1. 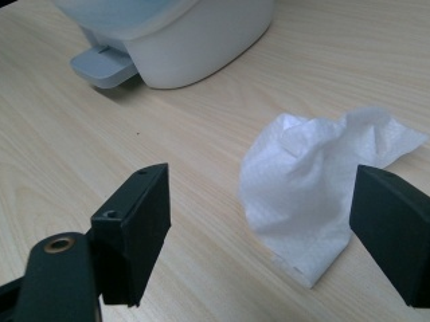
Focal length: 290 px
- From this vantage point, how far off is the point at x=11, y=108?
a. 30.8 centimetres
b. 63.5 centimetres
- a.
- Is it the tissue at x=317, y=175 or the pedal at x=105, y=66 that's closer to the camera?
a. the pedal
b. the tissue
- b.
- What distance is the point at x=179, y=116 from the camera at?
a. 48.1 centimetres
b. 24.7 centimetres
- b.
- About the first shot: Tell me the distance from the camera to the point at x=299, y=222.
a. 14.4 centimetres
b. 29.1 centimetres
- a.
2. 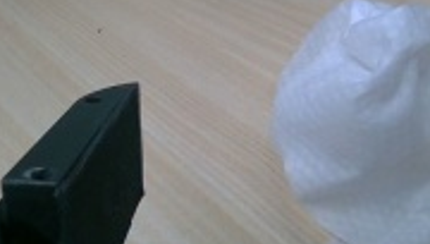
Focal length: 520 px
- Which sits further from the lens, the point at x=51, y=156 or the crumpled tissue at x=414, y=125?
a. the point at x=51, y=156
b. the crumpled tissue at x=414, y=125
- b.
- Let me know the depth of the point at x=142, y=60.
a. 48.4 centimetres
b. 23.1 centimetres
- b.
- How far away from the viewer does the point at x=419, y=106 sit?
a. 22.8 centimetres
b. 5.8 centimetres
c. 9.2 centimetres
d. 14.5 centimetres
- d.
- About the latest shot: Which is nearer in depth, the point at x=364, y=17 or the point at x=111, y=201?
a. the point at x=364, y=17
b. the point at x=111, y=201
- b.
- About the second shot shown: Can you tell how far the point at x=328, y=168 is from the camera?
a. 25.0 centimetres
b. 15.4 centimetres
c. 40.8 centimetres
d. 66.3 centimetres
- b.
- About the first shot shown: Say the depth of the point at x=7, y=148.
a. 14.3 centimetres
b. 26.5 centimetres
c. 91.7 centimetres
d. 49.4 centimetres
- b.
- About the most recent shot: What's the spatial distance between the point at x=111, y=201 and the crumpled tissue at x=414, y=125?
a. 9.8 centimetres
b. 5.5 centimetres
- a.
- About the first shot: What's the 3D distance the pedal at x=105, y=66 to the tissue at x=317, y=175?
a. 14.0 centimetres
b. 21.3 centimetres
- b.
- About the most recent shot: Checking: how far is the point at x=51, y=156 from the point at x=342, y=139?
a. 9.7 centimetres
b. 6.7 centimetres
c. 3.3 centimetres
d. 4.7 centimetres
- a.
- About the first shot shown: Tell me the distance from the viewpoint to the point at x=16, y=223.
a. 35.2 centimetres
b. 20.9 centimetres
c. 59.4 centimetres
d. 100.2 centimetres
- b.
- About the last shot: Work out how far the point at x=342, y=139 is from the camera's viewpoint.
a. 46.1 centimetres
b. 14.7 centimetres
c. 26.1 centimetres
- b.
